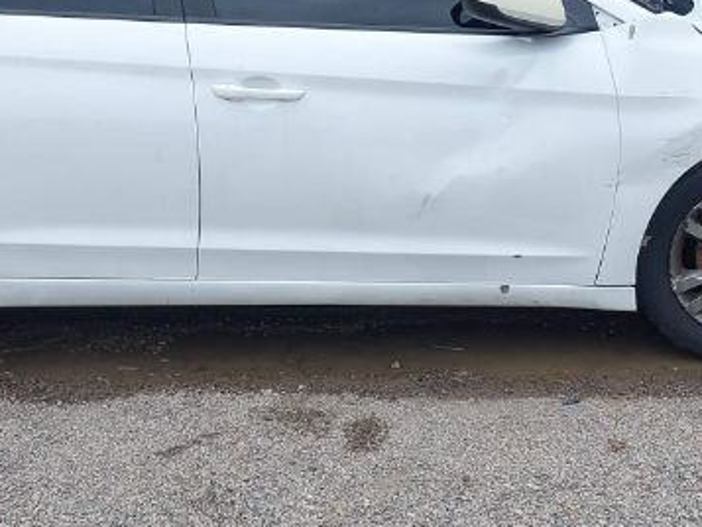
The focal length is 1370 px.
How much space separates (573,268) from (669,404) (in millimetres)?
518

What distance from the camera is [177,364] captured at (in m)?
4.79

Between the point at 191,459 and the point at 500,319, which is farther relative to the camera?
the point at 500,319

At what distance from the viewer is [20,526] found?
12.1ft

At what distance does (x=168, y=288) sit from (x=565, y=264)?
1.30 metres

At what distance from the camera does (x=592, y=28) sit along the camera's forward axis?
14.6ft

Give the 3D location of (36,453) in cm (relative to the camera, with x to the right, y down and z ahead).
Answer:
(-94, 57, 410)

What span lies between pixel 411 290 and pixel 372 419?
0.46m

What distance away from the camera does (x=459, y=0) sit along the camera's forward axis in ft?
14.6

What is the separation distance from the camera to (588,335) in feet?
16.5

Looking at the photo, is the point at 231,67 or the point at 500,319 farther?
the point at 500,319

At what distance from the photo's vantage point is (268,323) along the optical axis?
520 cm

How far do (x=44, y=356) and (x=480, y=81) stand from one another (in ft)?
6.00

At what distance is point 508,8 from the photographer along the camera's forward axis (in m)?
4.28

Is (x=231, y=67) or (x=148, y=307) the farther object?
(x=148, y=307)

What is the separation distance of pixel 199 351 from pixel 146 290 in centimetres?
49

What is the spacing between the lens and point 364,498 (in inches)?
150

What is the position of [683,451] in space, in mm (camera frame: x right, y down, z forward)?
(958, 539, 4082)

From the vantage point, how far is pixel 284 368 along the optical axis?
476cm

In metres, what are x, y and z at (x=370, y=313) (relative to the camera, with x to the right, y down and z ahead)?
(0.07, 0.19, 5.29)

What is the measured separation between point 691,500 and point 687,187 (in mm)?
1124
